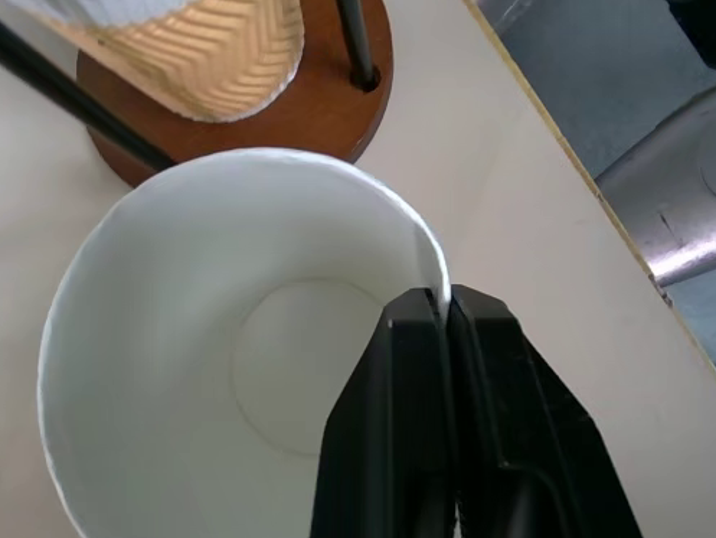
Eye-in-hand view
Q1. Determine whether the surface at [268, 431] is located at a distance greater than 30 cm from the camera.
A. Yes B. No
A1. B

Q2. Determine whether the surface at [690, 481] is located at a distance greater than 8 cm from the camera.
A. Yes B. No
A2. A

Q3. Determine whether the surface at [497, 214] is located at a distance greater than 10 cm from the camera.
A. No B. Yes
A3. B

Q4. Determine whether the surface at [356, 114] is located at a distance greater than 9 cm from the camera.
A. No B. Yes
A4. B

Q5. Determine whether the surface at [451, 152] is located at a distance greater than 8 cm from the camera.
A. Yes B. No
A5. A

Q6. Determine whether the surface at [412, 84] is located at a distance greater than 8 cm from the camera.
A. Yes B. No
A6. A

